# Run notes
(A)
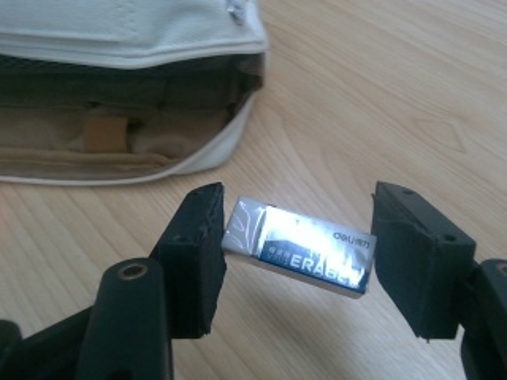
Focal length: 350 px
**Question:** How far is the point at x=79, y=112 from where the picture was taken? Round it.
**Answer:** I'd estimate 21 cm.

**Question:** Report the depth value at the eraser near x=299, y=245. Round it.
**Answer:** 9 cm or so.

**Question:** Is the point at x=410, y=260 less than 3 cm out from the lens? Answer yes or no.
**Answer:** No.

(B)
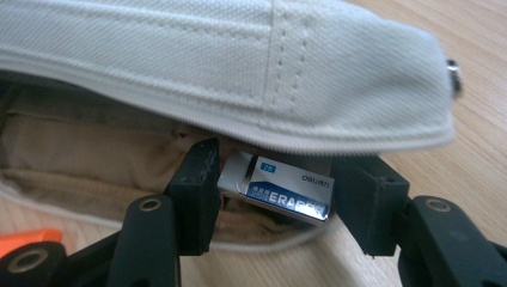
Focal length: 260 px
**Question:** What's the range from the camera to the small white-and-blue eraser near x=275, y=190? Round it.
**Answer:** The depth is 9 cm.

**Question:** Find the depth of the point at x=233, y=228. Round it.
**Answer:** Depth: 12 cm.

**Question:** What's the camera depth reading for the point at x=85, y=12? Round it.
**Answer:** The point at x=85, y=12 sits about 7 cm away.

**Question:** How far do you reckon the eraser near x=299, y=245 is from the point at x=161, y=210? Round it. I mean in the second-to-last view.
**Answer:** 11 cm or so.

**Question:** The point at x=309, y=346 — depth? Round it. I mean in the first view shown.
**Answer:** That's 14 cm.

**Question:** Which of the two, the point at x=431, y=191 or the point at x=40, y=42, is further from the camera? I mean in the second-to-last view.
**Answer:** It would be the point at x=431, y=191.

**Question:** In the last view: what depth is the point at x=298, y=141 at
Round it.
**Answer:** About 7 cm.

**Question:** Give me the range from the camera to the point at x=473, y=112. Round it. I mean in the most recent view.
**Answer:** 14 cm from the camera.

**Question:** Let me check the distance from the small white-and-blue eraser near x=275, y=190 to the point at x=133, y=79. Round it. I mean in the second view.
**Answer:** Best guess: 6 cm.

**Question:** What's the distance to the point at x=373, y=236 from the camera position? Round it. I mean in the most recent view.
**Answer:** About 7 cm.

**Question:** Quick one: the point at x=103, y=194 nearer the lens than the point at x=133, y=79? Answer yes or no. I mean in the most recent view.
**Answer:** No.

